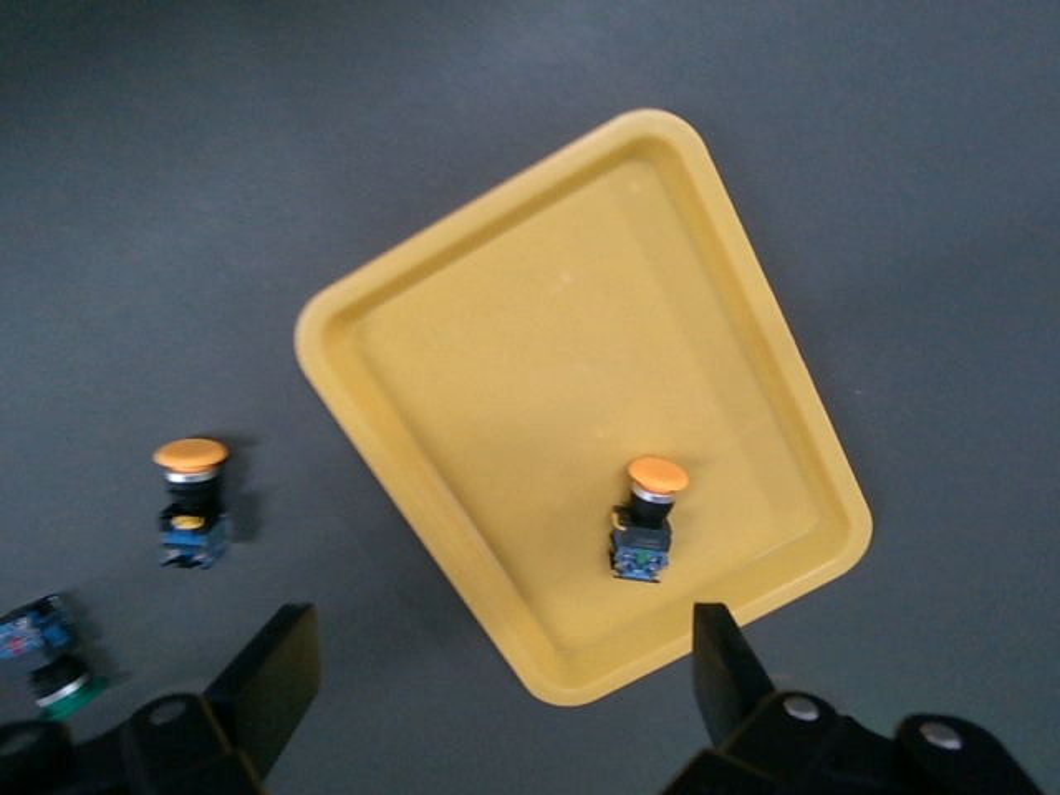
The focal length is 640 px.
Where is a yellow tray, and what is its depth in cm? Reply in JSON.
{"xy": [583, 323], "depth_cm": 40.8}
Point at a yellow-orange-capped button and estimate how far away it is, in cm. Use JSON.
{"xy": [186, 456], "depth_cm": 39.7}
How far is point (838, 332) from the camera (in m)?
0.420
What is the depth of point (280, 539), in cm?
44.4
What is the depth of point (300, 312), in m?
0.401
